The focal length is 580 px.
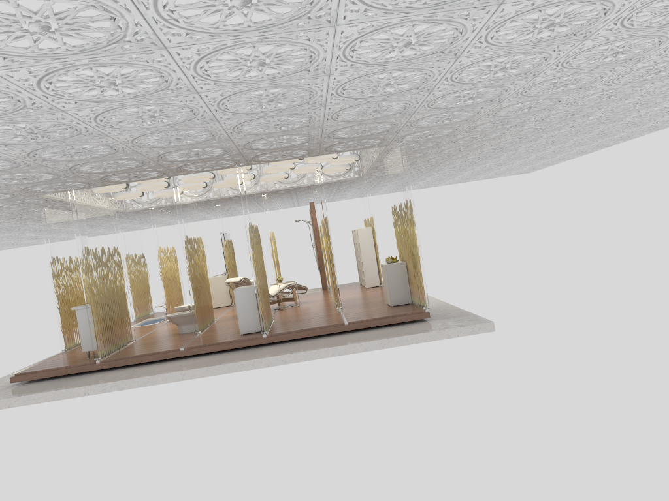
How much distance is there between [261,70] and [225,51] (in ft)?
2.08

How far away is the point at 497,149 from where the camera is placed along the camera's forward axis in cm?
1339

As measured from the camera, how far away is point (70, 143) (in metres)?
6.62

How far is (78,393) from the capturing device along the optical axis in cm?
766

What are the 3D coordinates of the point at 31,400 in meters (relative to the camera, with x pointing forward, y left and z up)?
(7.64, 4.00, -1.98)

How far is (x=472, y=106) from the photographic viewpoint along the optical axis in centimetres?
793

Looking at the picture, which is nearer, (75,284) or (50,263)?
(50,263)

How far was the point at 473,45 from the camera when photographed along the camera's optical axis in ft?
17.0

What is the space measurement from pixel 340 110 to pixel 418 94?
3.09 ft

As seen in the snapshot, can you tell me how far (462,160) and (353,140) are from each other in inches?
236

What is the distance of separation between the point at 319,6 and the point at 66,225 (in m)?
9.03

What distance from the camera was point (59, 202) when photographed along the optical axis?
1130 cm

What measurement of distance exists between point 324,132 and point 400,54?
10.4 ft

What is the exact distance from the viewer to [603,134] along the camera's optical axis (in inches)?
534

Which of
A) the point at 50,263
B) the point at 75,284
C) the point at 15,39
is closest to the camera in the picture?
the point at 15,39

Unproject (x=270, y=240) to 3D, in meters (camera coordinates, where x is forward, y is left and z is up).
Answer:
(13.95, 1.55, 0.24)

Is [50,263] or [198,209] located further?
[198,209]

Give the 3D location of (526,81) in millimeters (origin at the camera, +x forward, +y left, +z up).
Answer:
(6890, -2288, 2016)

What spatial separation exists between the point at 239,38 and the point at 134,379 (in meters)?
5.18

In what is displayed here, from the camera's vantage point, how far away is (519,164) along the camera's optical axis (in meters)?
18.3

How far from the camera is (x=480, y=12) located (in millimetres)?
4375

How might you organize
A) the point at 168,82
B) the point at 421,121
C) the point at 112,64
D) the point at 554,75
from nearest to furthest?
the point at 112,64, the point at 168,82, the point at 554,75, the point at 421,121

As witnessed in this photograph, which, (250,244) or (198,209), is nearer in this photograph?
(250,244)
